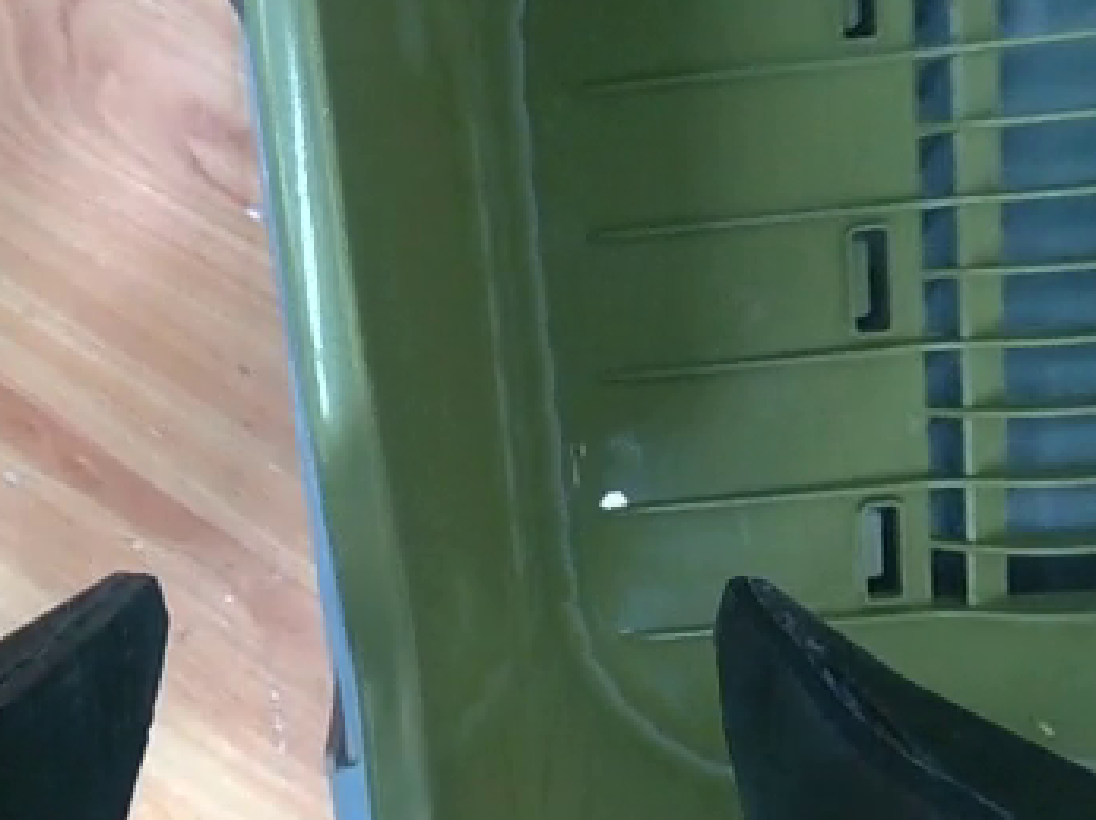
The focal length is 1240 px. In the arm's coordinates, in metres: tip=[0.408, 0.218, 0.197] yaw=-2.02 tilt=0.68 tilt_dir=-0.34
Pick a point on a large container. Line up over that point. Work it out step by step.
Large container: at (882, 150)
Going straight down, the gripper lands at: (439, 593)
Error right in the picture ≈ 0.080 m
Error up in the picture ≈ 0.059 m
Picture right, in the arm's axes = (cos(yaw), sin(yaw)) = (cos(-2.02), sin(-2.02)) = (-0.434, -0.901)
Picture up, in the arm's axes = (-sin(yaw), cos(yaw)) = (0.901, -0.434)
Move = error right × picture right + error up × picture up = 0.080 × (-0.434, -0.901) + 0.059 × (0.901, -0.434) = (0.018, -0.098) m
Target = tip + move = (0.408, 0.218) + (0.018, -0.098) = (0.426, 0.120) m
Length of the move = √(0.018² + (-0.098)²) = 0.100 m
Lined up already (within 0.02 m)? 0.100 ≥ 0.02, so no
